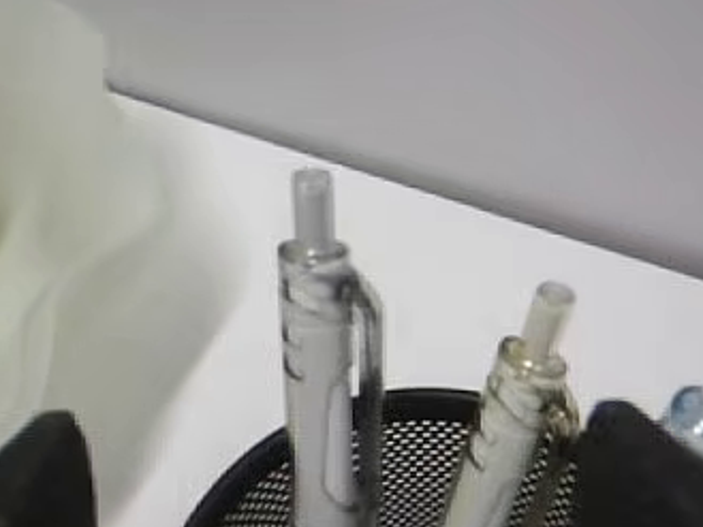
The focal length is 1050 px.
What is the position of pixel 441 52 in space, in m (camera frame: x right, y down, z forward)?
(0.024, -0.056, 0.276)

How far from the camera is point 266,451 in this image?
16.7cm

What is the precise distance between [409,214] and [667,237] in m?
0.075

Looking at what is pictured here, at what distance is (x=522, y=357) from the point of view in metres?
0.158

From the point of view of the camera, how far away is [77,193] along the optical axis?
0.971 feet

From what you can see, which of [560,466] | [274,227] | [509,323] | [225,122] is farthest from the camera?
[225,122]

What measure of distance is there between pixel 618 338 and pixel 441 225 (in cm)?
6.2

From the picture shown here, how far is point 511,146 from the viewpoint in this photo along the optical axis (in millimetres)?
293

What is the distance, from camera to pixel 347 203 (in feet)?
1.052

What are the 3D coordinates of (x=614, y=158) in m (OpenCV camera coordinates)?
(0.070, -0.028, 0.279)

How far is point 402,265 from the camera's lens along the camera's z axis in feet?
0.999

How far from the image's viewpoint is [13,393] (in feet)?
0.864

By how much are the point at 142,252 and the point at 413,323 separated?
0.276 ft

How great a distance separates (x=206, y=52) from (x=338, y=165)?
54 millimetres

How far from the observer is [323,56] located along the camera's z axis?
0.973ft

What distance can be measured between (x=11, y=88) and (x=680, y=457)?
0.853 feet

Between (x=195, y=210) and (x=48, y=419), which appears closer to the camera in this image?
(x=48, y=419)

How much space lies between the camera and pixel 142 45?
0.330m

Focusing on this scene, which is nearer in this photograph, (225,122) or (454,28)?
(454,28)

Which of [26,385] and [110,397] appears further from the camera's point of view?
[110,397]

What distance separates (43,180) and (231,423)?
9.5 centimetres

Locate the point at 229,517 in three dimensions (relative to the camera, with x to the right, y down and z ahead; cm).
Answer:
(-1.9, 4.0, 16.6)

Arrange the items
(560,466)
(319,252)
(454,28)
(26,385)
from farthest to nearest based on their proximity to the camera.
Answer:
(454,28) → (26,385) → (560,466) → (319,252)
